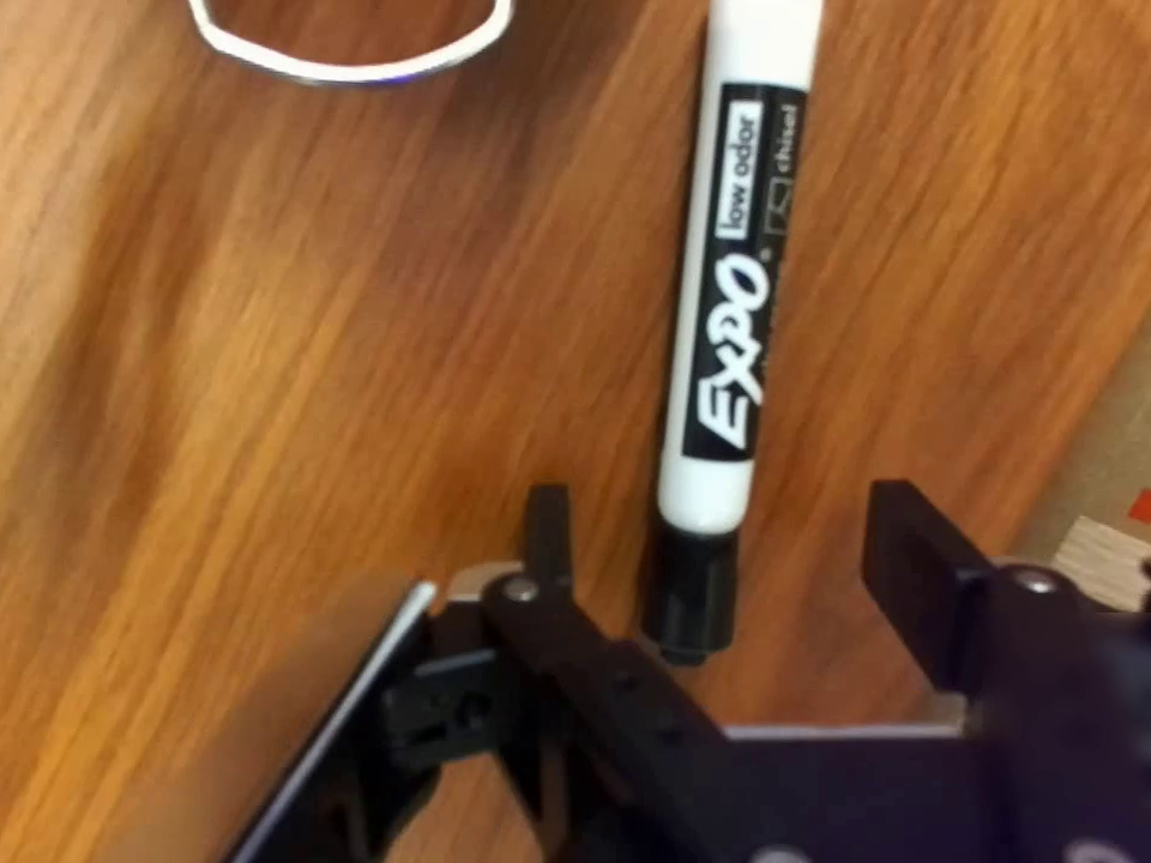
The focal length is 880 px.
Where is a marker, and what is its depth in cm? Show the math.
Position in the image: (713, 405)
Edges: (677, 322), (768, 334)
Apparent size = sqrt((768 - 677)^2 + (334 - 322)^2) = 92 px
Actual size ≈ 1.6 cm
Distance from the camera = focal length * actual size / apparent size = 880 * 1.6 / 92 = 15.3 cm
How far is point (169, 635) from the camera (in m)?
0.157
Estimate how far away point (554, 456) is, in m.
0.163
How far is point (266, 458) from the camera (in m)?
0.153
